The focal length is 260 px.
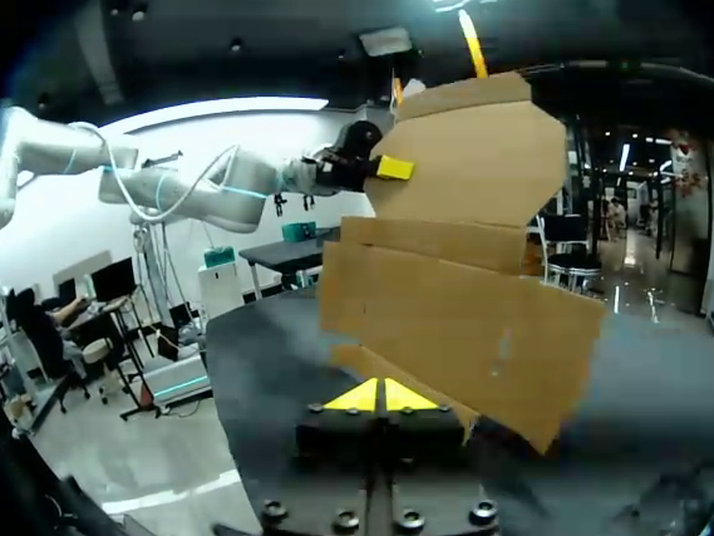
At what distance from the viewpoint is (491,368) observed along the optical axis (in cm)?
20.5

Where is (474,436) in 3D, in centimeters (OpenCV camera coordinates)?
(12.3, 17.9, 21.7)

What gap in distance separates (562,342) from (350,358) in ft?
0.949

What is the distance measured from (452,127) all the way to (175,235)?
3059 millimetres

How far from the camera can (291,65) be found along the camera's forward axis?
257.6cm

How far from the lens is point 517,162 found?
193 mm

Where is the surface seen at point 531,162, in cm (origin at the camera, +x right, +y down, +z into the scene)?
(15.1, -9.6, 18.1)

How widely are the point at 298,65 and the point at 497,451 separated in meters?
3.816

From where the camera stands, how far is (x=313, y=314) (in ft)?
2.040

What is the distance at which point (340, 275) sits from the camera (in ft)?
1.221

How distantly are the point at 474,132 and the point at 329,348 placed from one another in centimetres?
40.4

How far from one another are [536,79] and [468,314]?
3817mm

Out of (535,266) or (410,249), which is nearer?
(410,249)

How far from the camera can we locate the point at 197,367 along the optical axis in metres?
1.305

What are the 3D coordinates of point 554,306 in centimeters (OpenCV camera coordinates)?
(14.8, 2.8, 15.6)

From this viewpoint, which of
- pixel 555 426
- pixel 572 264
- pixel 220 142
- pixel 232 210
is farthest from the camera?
pixel 220 142

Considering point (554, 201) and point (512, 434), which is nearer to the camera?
point (512, 434)

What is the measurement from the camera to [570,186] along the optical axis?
1991 millimetres

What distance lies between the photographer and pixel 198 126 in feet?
8.029

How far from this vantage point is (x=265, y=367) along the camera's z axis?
1.351 ft

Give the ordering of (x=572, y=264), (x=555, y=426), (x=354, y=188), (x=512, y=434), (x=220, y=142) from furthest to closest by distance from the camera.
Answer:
(x=220, y=142) > (x=572, y=264) > (x=354, y=188) > (x=512, y=434) > (x=555, y=426)

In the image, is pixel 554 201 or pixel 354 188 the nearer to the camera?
pixel 354 188

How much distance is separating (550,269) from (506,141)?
52.68 inches
